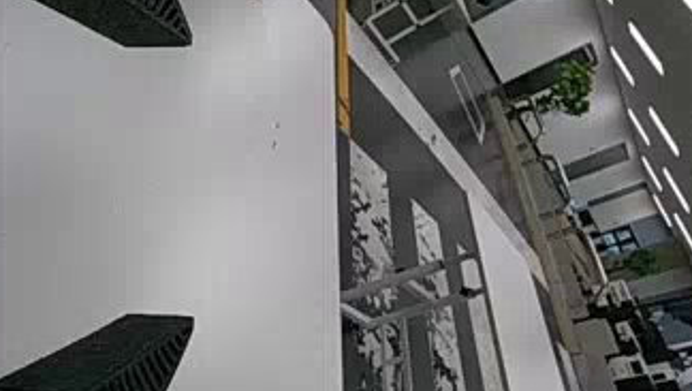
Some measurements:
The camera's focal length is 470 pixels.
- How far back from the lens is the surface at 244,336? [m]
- Close to 0.451m.
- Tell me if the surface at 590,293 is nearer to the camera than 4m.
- No.
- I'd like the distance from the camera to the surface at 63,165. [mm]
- Somewhere near 362mm.
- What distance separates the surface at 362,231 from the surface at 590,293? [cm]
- ~611.3cm
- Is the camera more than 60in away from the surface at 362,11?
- Yes.
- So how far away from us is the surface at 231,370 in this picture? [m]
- It's roughly 0.423m from the lens.
